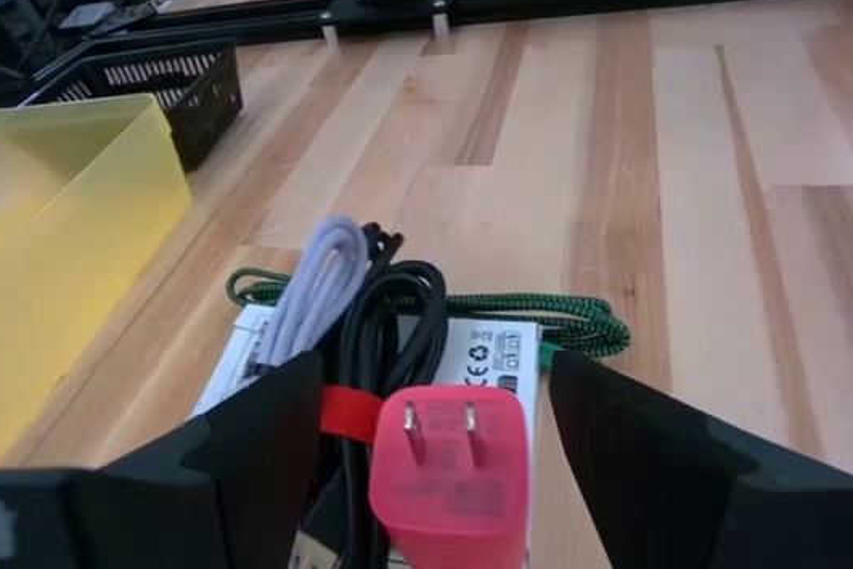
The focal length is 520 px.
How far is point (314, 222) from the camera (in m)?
0.31
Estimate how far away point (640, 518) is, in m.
0.07
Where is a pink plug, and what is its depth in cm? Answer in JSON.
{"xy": [448, 462], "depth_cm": 11.2}
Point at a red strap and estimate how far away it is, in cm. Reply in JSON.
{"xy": [347, 412], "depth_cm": 13.9}
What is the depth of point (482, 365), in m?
0.17
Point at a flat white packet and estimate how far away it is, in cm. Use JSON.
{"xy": [492, 352], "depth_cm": 17.8}
